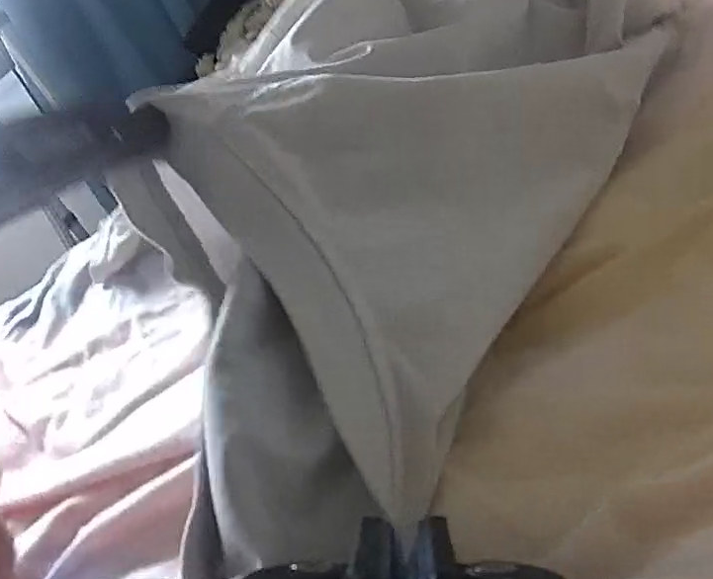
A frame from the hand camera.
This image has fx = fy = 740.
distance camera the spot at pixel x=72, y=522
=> Approx. 28.2 cm.
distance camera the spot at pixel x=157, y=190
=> Approx. 19.5 cm.
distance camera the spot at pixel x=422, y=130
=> Approx. 20.1 cm.
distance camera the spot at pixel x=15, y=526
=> Approx. 31.3 cm.
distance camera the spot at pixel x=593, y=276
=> Approx. 23.3 cm.
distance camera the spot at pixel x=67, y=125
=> Approx. 16.9 cm.
